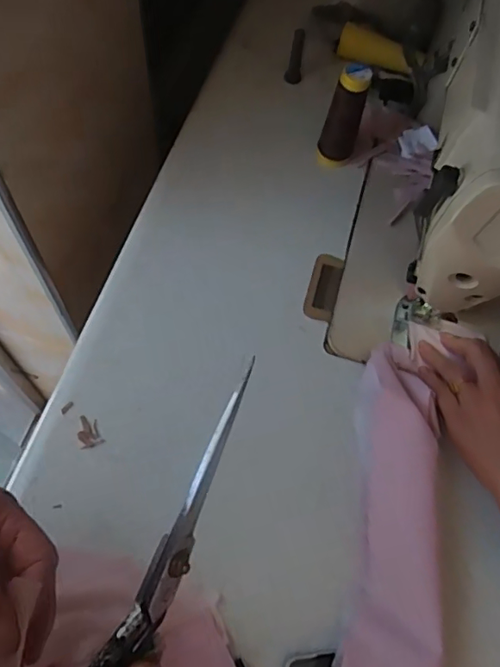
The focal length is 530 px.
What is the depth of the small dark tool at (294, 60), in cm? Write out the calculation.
Edge pixels: (297, 29), (292, 84)
Actual size parallel to the image plane ~ 6.8 cm
Apparent size = sqrt((297 - 292)**2 + (84 - 29)**2) = 55 px
Depth = focal length * actual size / apparent size = 530 * 6.8 / 55 = 65.5 cm
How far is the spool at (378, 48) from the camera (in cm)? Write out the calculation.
Edge pixels: (336, 49), (410, 69)
Actual size parallel to the image plane ~ 9.4 cm
Apparent size = sqrt((410 - 336)**2 + (69 - 49)**2) = 77 px
Depth = focal length * actual size / apparent size = 530 * 9.4 / 77 = 64.7 cm
